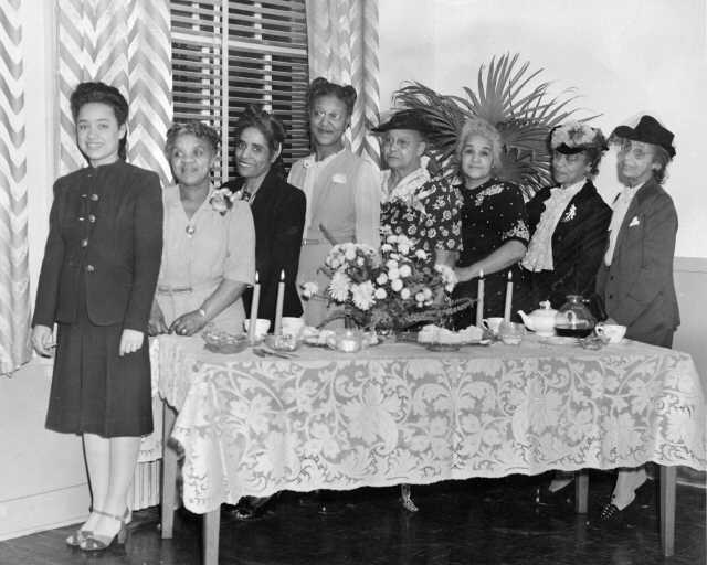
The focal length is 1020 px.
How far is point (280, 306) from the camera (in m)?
3.707
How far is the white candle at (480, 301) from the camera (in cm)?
410.5
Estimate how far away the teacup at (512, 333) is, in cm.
400.0
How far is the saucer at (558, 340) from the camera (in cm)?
403.9
